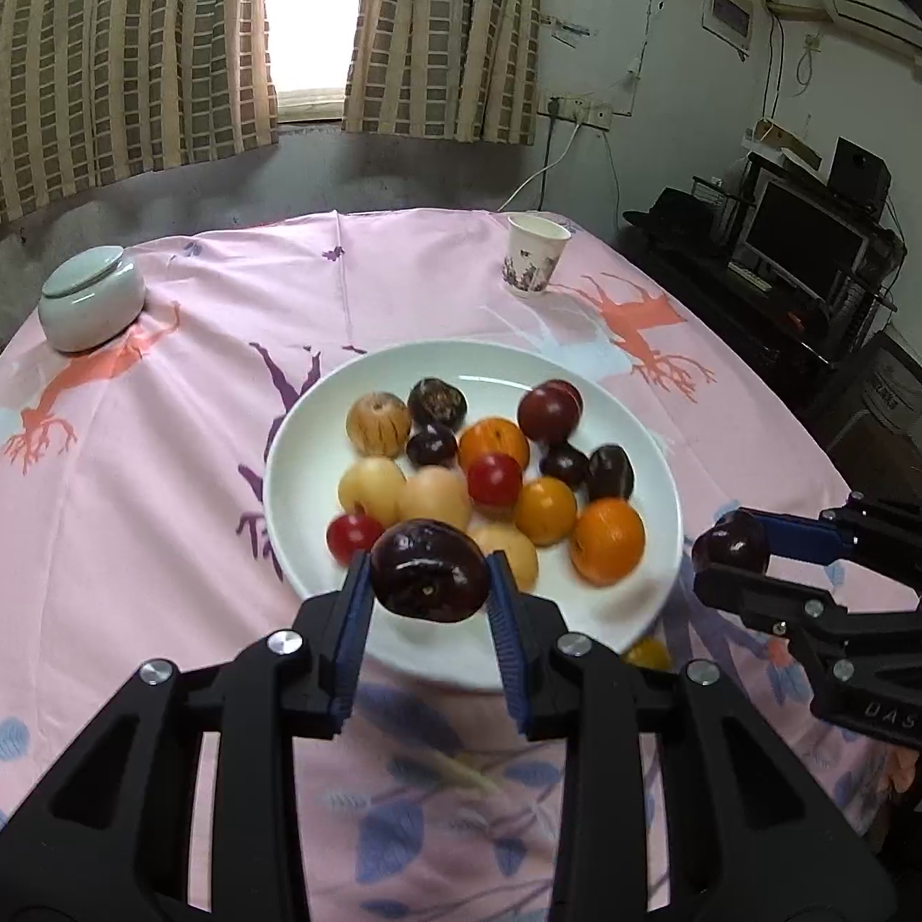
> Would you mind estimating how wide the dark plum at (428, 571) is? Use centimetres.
Around 3.1 centimetres, I'd say.
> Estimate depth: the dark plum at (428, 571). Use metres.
Maybe 0.107 metres.
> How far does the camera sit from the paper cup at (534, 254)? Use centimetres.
Close to 42.6 centimetres.
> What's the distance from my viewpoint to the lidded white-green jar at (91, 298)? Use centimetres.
That's 33.1 centimetres.
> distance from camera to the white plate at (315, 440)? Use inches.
About 10.7 inches from the camera.
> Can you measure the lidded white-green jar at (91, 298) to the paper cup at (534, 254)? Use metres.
Approximately 0.474 metres.
